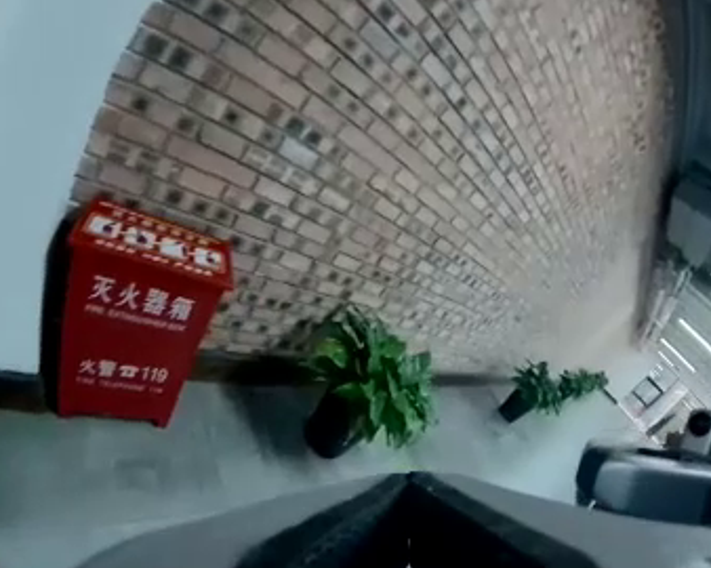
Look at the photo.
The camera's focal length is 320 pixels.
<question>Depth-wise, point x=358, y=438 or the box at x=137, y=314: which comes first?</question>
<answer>box at x=137, y=314</answer>
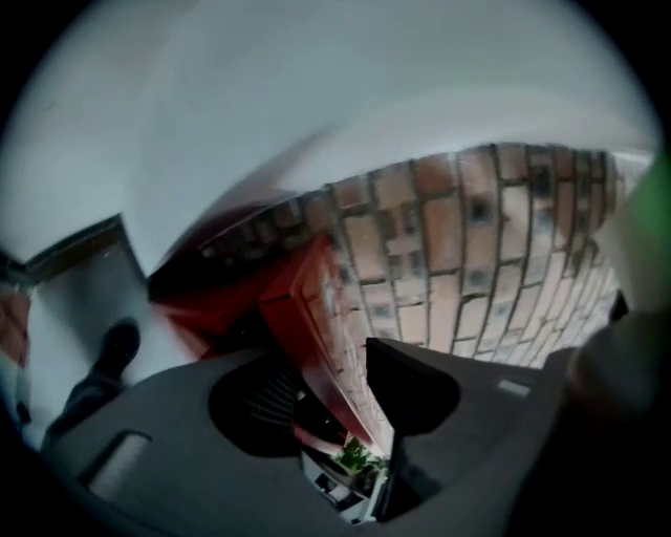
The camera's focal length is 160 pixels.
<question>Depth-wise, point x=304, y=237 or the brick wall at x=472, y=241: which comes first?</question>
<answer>brick wall at x=472, y=241</answer>
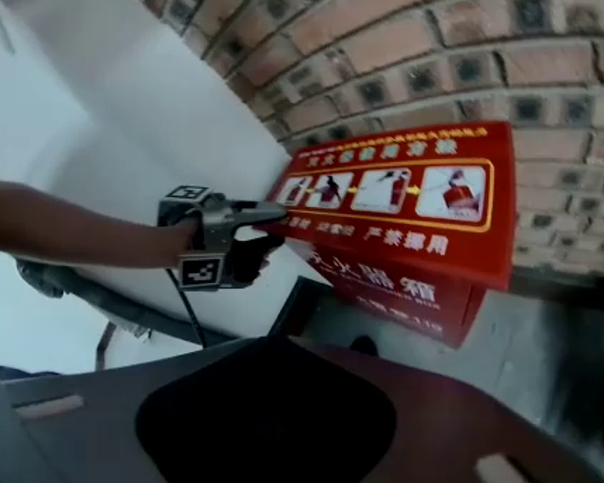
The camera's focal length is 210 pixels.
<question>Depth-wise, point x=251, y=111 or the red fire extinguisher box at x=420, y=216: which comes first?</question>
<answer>red fire extinguisher box at x=420, y=216</answer>
